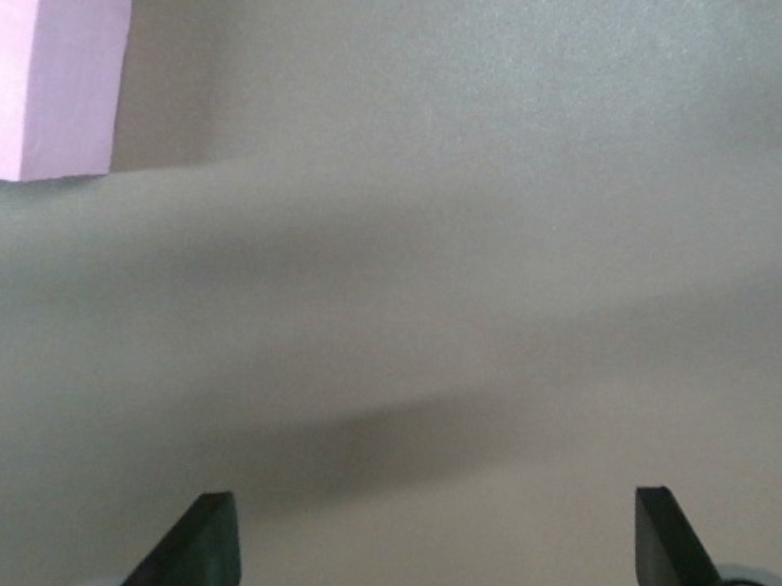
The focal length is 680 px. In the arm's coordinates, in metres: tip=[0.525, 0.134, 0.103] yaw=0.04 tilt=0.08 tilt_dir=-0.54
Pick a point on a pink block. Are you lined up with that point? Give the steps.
Pink block: at (23, 39)
Spot straight below the gripper: (435, 358)
Error right in the image ~ -0.112 m
Error up in the image ~ 0.115 m
Image right, in the arm's axes = (cos(yaw), sin(yaw)) = (cos(0.04), sin(0.04)) = (0.999, 0.040)
Image up, in the arm's axes = (-sin(yaw), cos(yaw)) = (-0.040, 0.999)
Move = error right * image right + error up * image up = -0.112 * (0.999, 0.040) + 0.115 * (-0.040, 0.999) = (-0.116, 0.110) m
Goal = tip + move = (0.525, 0.134) + (-0.116, 0.110) = (0.409, 0.244) m
Length of the move = sqrt((-0.116)**2 + 0.110**2) = 0.160 m
Lined up (within 0.02 m)? 0.160 >= 0.02, so no
